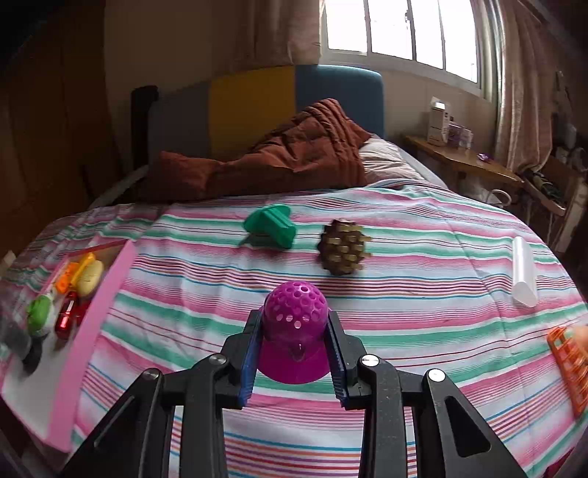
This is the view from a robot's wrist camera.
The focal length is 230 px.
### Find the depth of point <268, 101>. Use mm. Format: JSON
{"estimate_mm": 761}

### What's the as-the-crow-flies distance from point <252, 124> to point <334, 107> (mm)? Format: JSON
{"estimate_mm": 433}

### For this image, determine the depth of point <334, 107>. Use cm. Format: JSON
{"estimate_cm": 51}

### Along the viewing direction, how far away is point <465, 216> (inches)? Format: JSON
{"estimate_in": 14}

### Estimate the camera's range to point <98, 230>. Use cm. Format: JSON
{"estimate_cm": 38}

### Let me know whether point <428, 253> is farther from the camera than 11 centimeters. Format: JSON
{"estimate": true}

